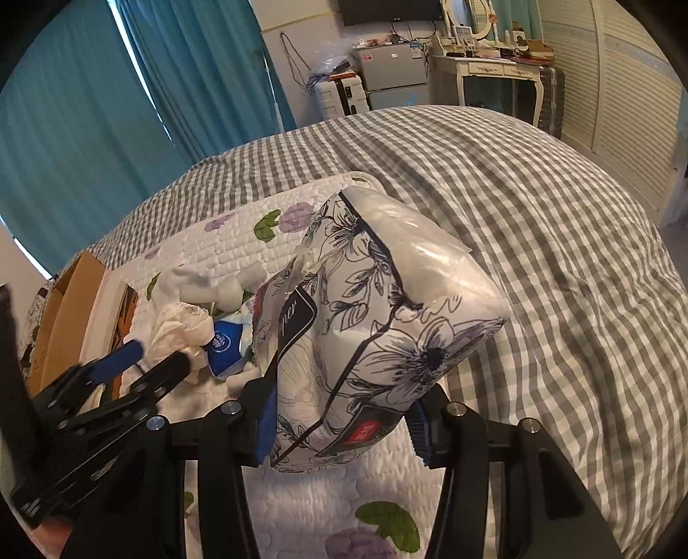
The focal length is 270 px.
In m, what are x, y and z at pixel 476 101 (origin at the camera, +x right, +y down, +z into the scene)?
(0.986, -1.389, 1.417)

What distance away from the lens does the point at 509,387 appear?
0.14 meters

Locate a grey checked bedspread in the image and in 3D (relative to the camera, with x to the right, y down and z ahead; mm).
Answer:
(559, 224), at (210, -63, 189)

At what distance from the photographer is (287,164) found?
0.38 metres

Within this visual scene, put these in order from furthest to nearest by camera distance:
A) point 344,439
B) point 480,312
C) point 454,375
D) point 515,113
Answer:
point 515,113, point 454,375, point 344,439, point 480,312

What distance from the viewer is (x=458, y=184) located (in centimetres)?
24.0

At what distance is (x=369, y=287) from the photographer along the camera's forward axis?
0.243ft

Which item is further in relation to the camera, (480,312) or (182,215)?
(182,215)

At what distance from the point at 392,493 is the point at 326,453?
8.0cm

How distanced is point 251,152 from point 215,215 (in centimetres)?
18.0

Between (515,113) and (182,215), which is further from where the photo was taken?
(515,113)

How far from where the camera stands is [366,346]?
2.68 inches

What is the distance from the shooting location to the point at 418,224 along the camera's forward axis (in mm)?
81

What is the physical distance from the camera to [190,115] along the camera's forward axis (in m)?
1.47

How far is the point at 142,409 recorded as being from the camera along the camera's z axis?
3.75 inches

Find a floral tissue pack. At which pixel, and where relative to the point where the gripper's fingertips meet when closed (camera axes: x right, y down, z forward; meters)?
(379, 327), offset (0.008, -0.026, -0.061)

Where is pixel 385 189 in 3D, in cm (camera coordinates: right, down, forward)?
(4.5, -10.6, 26.9)

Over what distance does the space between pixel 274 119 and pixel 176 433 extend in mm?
2154

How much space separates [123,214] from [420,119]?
58.84 inches
